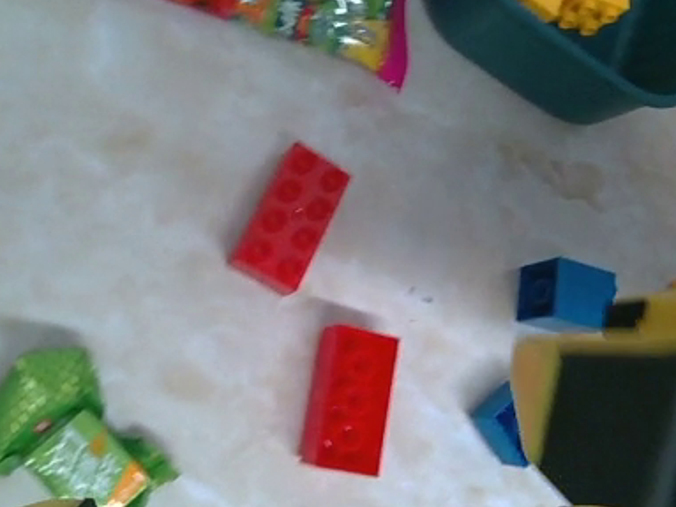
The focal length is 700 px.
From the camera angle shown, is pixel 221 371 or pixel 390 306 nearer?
pixel 221 371

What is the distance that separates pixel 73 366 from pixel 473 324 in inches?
7.91

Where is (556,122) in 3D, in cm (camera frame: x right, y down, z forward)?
(12.8, -7.6, 41.4)

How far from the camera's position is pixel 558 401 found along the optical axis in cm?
18.4

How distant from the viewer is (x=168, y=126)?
12.61 inches

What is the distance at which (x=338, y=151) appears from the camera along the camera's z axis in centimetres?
35.3

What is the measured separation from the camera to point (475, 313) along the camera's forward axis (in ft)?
1.206

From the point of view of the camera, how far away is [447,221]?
1.218ft

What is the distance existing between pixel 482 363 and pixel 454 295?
0.125 ft

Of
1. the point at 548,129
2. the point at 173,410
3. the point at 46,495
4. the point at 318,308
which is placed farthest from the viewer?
the point at 548,129

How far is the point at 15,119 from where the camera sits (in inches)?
11.57

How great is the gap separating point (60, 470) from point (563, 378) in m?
0.188

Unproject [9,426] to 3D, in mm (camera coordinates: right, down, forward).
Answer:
(-123, 65, 254)

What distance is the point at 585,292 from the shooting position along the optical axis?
1.178ft

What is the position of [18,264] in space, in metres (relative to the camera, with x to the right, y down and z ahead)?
(-0.132, 0.004, 0.284)

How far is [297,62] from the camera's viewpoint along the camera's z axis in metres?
0.353

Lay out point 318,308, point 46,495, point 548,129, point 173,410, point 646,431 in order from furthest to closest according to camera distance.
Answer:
point 548,129 → point 318,308 → point 173,410 → point 46,495 → point 646,431

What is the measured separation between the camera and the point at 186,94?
1.070 feet

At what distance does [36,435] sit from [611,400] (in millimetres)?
206

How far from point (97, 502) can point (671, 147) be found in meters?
0.394

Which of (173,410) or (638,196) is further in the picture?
(638,196)

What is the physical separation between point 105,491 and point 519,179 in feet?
0.884

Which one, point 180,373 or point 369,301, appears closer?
point 180,373
